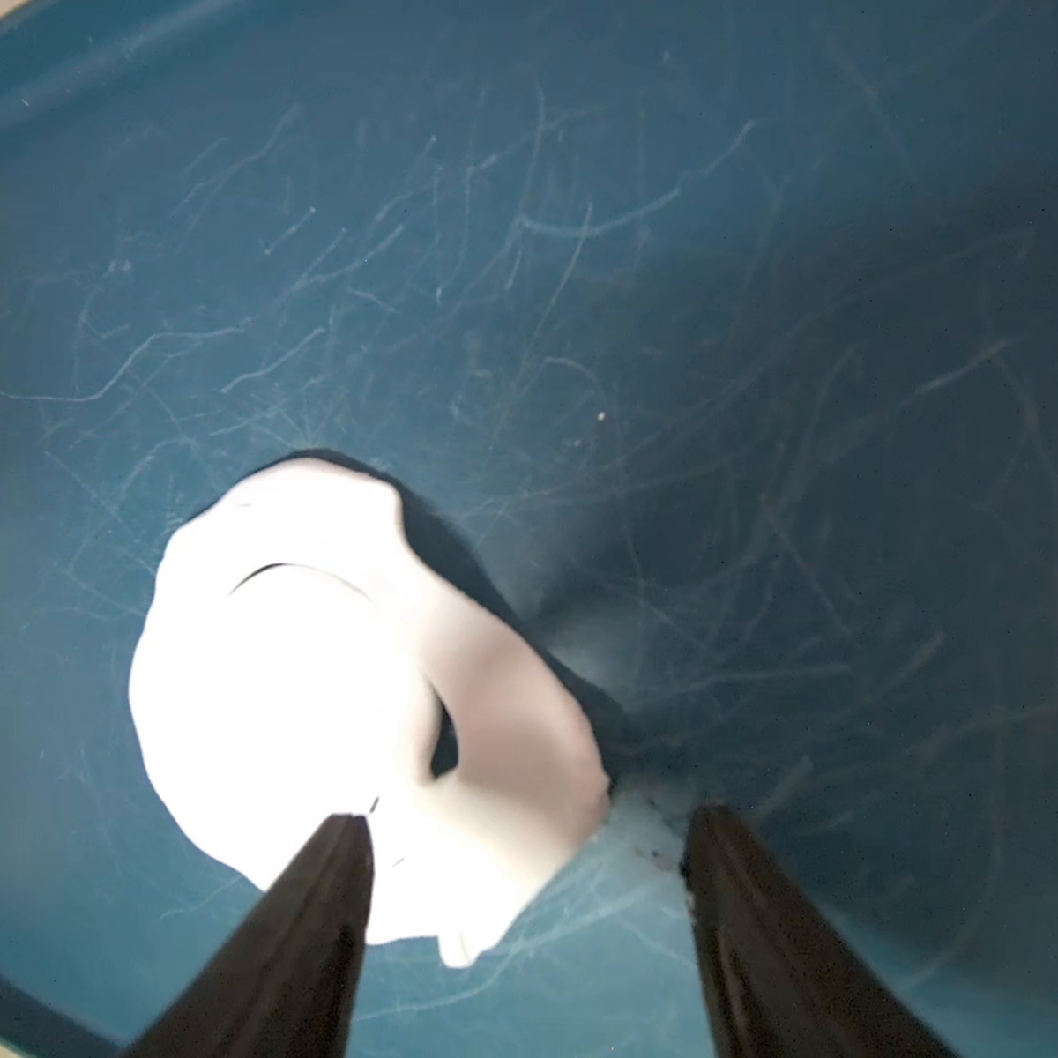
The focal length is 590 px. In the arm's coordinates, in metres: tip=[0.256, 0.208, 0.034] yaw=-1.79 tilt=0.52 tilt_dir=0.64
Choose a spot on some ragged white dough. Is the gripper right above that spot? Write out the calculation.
Ragged white dough: at (307, 637)
Where the gripper would land: (558, 803)
Error right in the image ≈ -0.055 m
Error up in the image ≈ 0.024 m
Image right, in the arm's axes = (cos(yaw), sin(yaw)) = (cos(-1.79), sin(-1.79)) = (-0.217, -0.976)
Image up, in the arm's axes = (-sin(yaw), cos(yaw)) = (0.976, -0.217)
Move = error right × image right + error up × image up = -0.055 × (-0.217, -0.976) + 0.024 × (0.976, -0.217) = (0.035, 0.048) m
New position = tip + move = (0.256, 0.208) + (0.035, 0.048) = (0.291, 0.256) m
Length of the move = √(0.035² + 0.048²) = 0.059 m
Lined up (within 0.02 m)? 0.059 ≥ 0.02, so no
